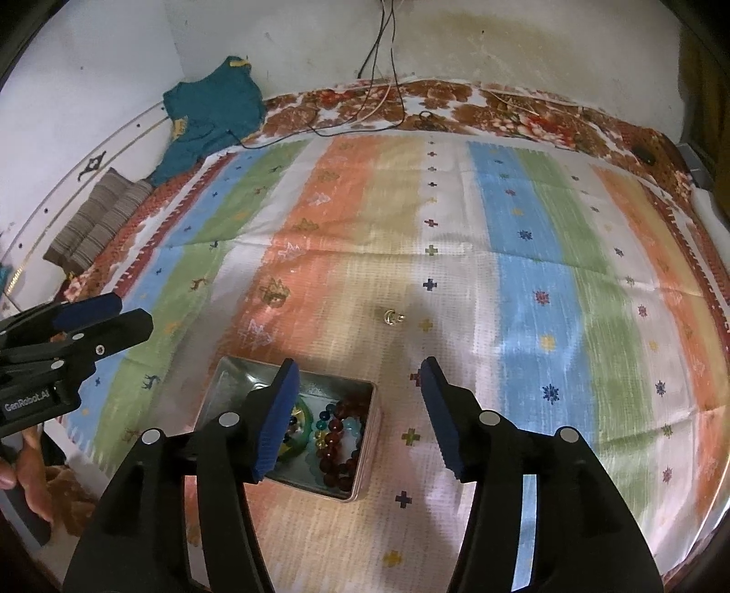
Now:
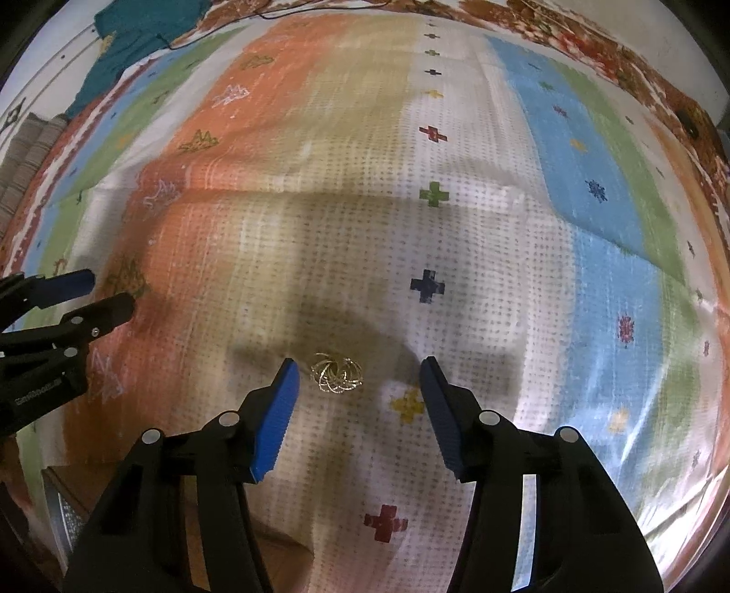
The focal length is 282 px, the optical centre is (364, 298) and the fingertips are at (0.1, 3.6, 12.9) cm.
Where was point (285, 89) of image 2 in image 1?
[352, 199]
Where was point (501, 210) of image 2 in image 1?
[461, 253]
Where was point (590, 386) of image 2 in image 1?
[516, 321]
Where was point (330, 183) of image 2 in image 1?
[385, 249]
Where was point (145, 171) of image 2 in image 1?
[276, 237]
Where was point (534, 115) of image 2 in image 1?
[489, 201]
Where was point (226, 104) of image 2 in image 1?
[318, 204]
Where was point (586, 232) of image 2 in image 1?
[507, 255]
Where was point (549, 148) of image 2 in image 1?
[494, 219]
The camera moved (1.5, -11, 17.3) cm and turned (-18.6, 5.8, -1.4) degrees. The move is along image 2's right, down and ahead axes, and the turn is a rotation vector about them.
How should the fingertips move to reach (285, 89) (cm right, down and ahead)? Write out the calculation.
In image 1: (352, 199)
Lens distortion: too large to triangulate
Depth ≈ 19.1 cm
Right of the camera ≈ -6.9 cm
Down from the camera ≈ -18.5 cm
Offset = (right, down, depth) - fingertips = (-6.9, -18.5, 19.1) - (0.1, 3.6, 12.9) = (-7.0, -22.1, 6.2) cm
Is that point where the fingertips would close? no
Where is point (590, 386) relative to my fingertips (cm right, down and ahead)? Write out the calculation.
In image 1: (516, 321)
Lens distortion: too large to triangulate
Depth ≈ 11.2 cm
Right of the camera ≈ 12.5 cm
Down from the camera ≈ 4.9 cm
Offset = (right, down, depth) - fingertips = (12.5, 4.9, 11.2) - (0.1, 3.6, 12.9) = (12.4, 1.3, -1.7) cm
Is that point where the fingertips would close? no
